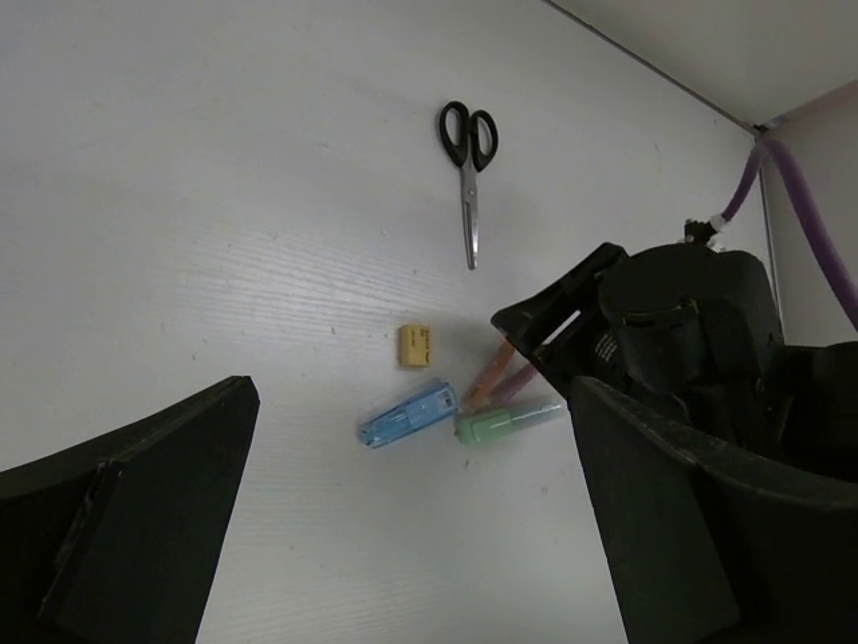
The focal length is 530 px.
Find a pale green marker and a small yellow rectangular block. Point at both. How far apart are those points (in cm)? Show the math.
Pale green marker: at (489, 425), depth ≈ 43.0 cm
Small yellow rectangular block: at (416, 348), depth ≈ 40.9 cm
Gap in the image plane ≈ 8.8 cm
Depth gap = 43.0 - 40.9 = 2.1 cm
Total distance = √(gap in the image plane² + depth gap²) = √(8.8² + 2.1²) = 9.0 cm
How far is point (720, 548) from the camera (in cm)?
7.4
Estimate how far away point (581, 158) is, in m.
0.578
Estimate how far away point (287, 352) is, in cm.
36.5
